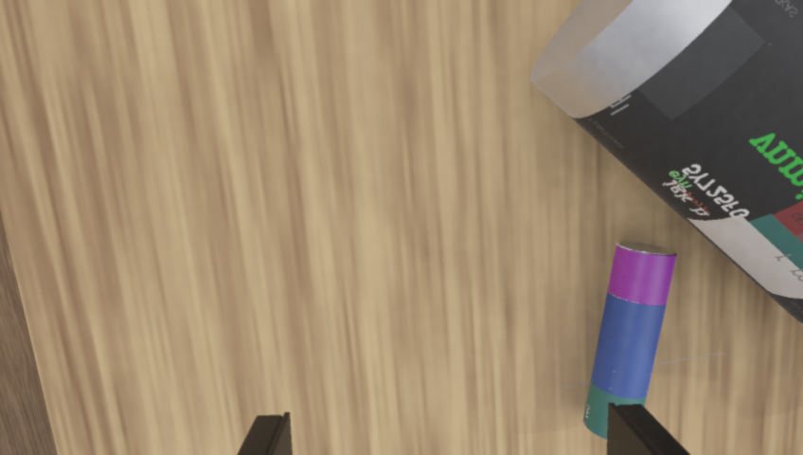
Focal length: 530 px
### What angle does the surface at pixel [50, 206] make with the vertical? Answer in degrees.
around 90 degrees

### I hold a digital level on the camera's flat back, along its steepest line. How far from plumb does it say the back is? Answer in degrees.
around 79 degrees

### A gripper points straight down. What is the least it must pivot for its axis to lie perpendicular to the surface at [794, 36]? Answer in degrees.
around 8 degrees

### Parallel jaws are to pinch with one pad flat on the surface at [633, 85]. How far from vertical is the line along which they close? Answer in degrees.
around 47 degrees

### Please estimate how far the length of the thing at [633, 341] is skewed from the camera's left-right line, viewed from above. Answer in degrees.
around 84 degrees

